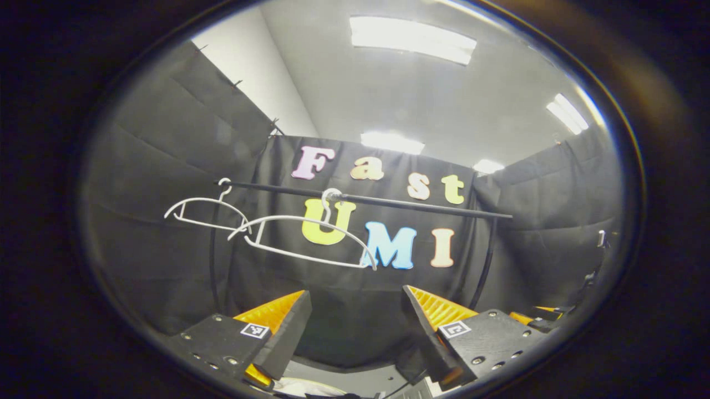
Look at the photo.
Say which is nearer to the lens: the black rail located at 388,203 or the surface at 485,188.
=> the black rail located at 388,203
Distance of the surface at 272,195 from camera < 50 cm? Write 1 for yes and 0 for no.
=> 0
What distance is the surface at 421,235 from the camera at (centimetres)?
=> 104.5 cm
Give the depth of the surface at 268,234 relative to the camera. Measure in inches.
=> 39.8 in
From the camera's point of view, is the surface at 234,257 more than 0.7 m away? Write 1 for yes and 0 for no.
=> 1
